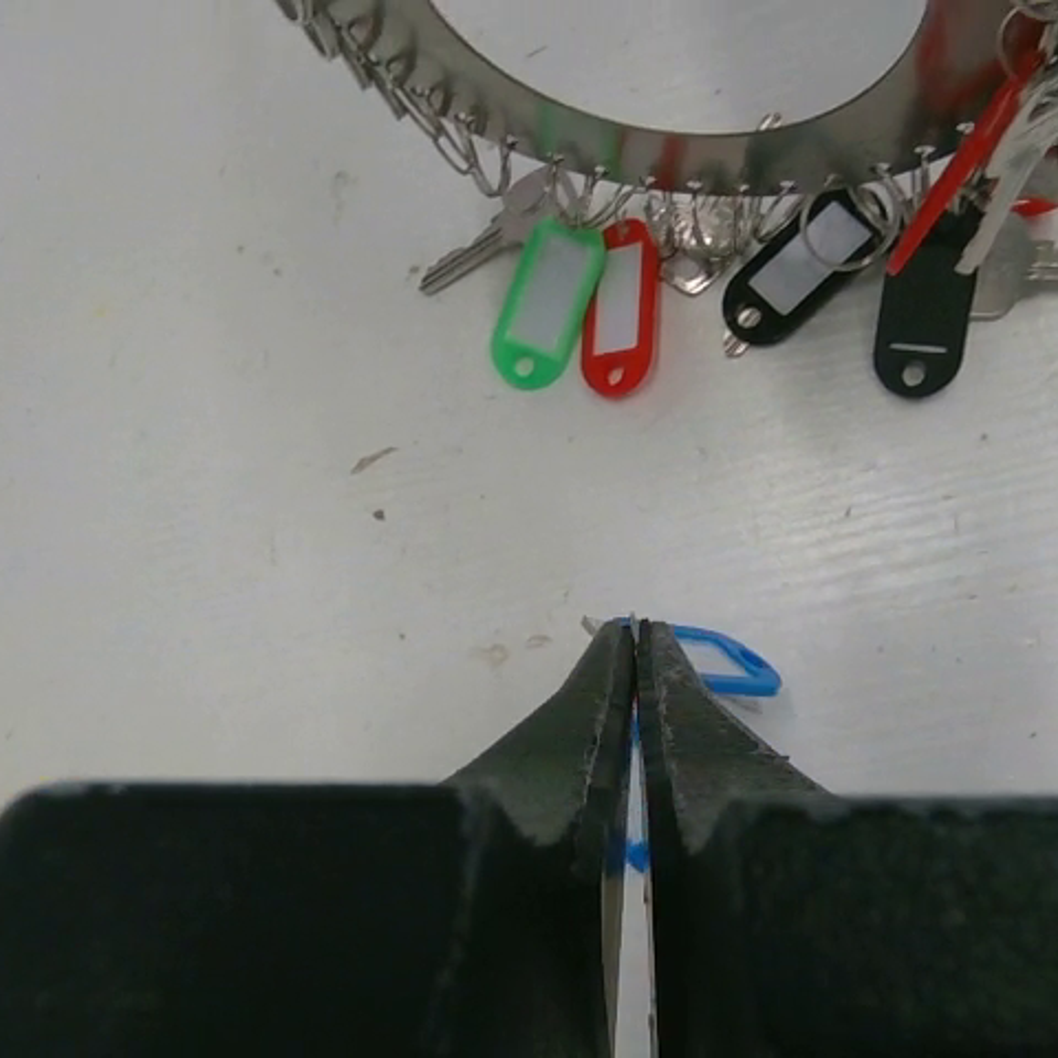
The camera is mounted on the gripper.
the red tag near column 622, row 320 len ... 0.050 meters
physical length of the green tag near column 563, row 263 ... 0.045 meters
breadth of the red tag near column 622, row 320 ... 0.019 meters
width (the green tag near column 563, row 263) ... 0.022 meters
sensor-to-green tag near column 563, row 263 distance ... 0.235 meters
